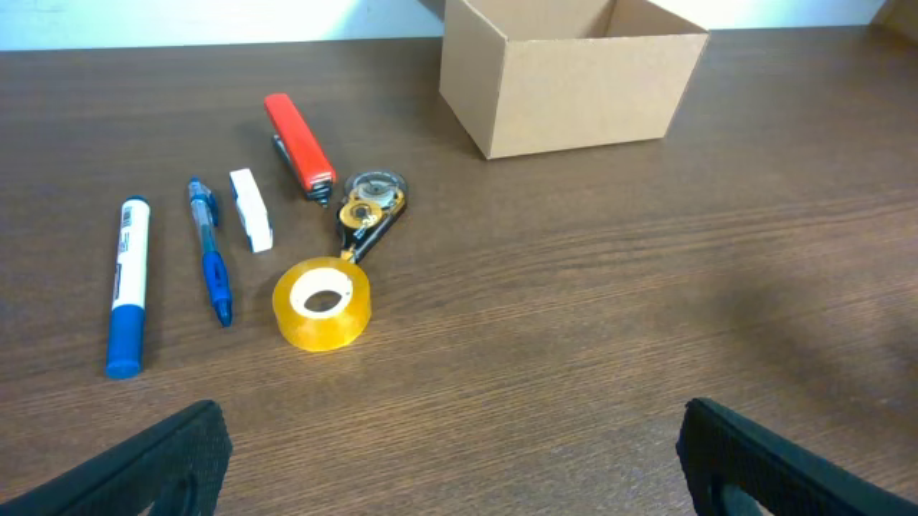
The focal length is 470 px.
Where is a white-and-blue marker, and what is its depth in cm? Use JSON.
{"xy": [125, 328], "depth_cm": 24.1}
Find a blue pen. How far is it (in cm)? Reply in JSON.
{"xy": [205, 214], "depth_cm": 31.2}
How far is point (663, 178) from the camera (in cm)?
41.3
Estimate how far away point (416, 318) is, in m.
0.28
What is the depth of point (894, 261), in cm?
36.2
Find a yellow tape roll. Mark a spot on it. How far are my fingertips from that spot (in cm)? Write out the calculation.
Where the fingertips would meet: pixel (454, 424), depth: about 9.5 cm
Yellow tape roll: pixel (320, 328), depth: about 25.0 cm
Ahead = object depth - fingertip depth = 25.0 - 9.5 = 15.5 cm
Right of the fingertips: about -7.3 cm
Down from the fingertips: about 0.4 cm
Straight-line distance = sqrt(ahead^2 + right^2 + down^2) = sqrt(15.5^2 + (-7.3)^2 + 0.4^2) = 17.1 cm
